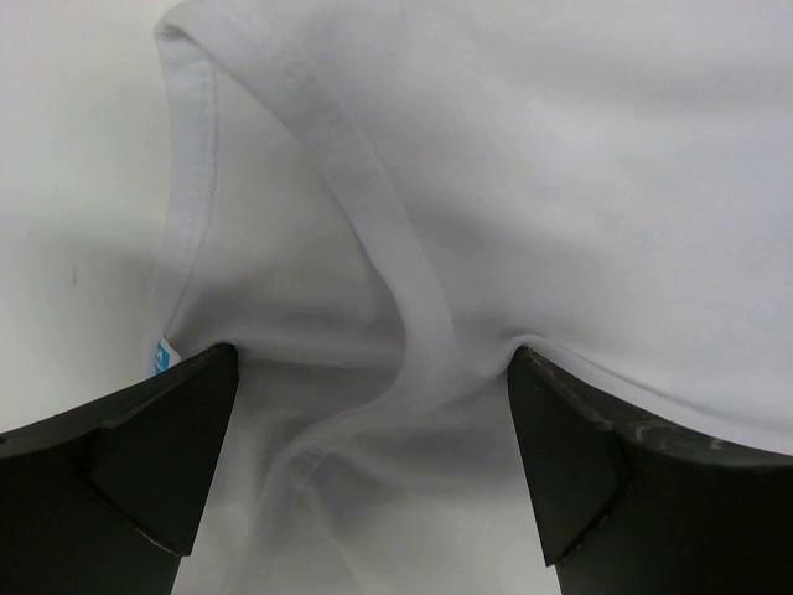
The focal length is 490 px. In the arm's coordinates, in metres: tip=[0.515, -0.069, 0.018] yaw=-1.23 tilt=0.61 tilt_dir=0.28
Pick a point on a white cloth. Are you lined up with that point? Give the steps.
White cloth: pixel (423, 189)
Spot straight below the gripper: (369, 356)
Offset right in the picture: about 0.015 m
Offset up in the picture: about 0.051 m
Picture right, in the arm's axes = (cos(yaw), sin(yaw)) = (cos(-1.23), sin(-1.23)) = (0.334, -0.942)
Picture up, in the arm's axes = (-sin(yaw), cos(yaw)) = (0.942, 0.334)
Move = offset right * picture right + offset up * picture up = 0.015 * (0.334, -0.942) + 0.051 * (0.942, 0.334) = (0.053, 0.003) m
Target = tip + move = (0.515, -0.069) + (0.053, 0.003) = (0.568, -0.066) m
Length of the move = sqrt(0.053^2 + 0.003^2) = 0.053 m
Lined up (within 0.02 m)? 0.053 >= 0.02, so no
